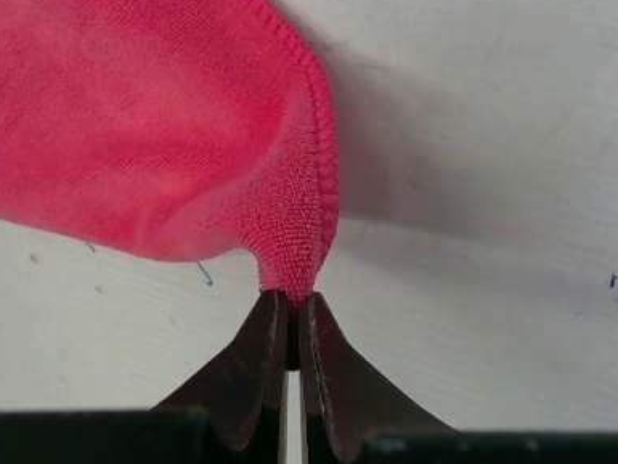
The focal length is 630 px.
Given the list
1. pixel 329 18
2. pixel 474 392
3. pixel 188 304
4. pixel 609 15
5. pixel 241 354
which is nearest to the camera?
pixel 241 354

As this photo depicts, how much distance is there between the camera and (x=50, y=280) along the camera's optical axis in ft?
0.832

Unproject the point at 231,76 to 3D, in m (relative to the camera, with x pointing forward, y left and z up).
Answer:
(0.191, 0.024, 0.047)

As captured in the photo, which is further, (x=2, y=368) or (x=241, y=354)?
(x=2, y=368)

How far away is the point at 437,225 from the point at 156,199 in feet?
0.314

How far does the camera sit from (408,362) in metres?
0.208

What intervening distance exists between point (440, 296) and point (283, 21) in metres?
0.094

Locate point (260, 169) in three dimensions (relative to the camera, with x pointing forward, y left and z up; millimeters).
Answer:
(189, 15, 19)

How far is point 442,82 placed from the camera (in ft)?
0.566

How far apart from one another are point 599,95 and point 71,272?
0.196 meters

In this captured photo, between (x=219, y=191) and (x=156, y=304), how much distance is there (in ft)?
0.200

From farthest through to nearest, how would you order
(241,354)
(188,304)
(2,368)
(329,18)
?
1. (2,368)
2. (188,304)
3. (329,18)
4. (241,354)

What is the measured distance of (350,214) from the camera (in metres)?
0.196

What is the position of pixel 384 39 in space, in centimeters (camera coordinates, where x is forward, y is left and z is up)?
(17.4, -2.1, 5.3)

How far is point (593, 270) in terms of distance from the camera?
17.6 cm

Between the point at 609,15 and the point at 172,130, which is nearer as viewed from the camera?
the point at 609,15

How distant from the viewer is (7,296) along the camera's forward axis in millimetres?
266

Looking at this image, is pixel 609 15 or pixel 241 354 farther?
pixel 609 15

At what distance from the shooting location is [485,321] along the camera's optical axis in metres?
0.193

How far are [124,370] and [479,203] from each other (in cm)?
15.9

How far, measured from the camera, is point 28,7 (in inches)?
8.07

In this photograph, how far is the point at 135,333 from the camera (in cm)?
24.8

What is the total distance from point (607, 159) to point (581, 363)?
62mm
